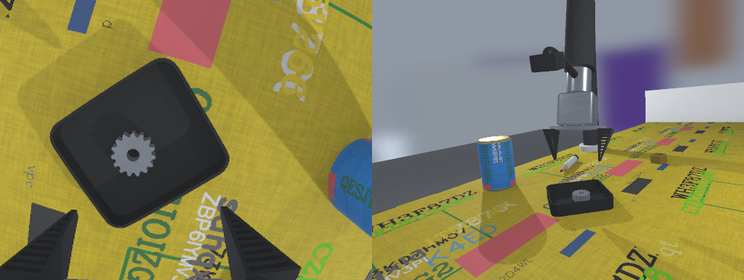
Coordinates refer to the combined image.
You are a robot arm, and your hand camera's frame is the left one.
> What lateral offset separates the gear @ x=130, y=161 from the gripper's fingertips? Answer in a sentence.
Measured sideways from the fingers, the position of the gear @ x=130, y=161 is 0.6 in left.
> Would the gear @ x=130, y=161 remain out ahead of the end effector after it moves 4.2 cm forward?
Yep
